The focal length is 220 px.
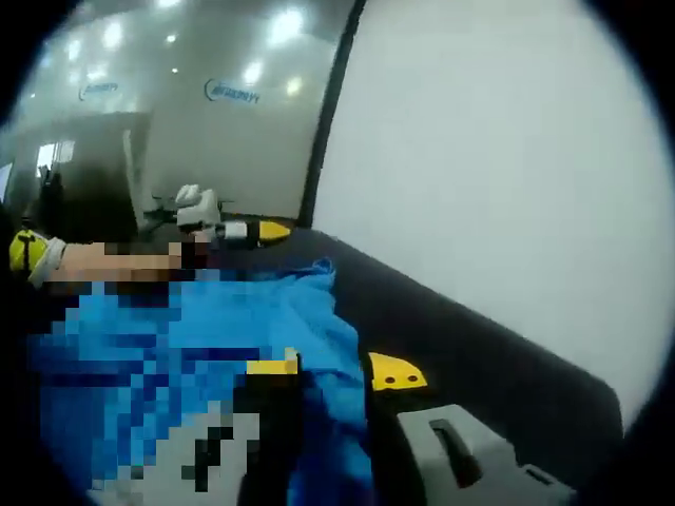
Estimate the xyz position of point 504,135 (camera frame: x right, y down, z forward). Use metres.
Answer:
(0.362, -0.252, 0.330)

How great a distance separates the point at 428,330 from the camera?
0.314 meters

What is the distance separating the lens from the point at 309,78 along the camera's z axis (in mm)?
788

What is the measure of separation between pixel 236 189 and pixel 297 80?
561 mm

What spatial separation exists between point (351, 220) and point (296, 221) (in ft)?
1.149

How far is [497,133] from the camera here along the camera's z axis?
344 mm

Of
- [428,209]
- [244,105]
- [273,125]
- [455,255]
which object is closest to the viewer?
[455,255]

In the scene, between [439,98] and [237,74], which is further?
[237,74]

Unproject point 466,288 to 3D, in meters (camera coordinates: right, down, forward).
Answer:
(0.291, 0.081, 0.436)

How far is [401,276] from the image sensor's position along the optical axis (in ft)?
1.822

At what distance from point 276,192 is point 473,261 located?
2.637 ft

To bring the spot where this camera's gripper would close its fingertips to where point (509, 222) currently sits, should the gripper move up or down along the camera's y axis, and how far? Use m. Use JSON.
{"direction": "up", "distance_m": 0.114}

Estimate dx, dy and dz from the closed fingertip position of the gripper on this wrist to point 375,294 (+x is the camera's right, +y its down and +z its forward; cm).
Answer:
(6.4, 2.6, 29.1)

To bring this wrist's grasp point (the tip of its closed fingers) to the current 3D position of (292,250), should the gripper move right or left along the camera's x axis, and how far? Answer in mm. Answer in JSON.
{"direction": "left", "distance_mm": 127}

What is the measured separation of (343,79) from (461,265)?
952 mm

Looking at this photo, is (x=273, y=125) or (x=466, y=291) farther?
(x=273, y=125)

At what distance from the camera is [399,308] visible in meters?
0.376

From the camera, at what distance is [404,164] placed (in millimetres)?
580

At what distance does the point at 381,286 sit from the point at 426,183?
0.288 m

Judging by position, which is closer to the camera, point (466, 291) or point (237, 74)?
point (466, 291)

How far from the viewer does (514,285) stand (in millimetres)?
340

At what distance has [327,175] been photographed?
0.907 metres

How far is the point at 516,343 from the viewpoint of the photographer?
28.5 centimetres

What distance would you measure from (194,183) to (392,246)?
2.512ft

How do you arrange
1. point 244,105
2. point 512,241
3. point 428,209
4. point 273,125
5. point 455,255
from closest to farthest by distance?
point 512,241
point 455,255
point 428,209
point 244,105
point 273,125

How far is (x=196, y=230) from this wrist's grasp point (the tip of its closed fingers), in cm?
29.2

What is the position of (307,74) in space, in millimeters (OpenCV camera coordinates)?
(-134, -812, 774)
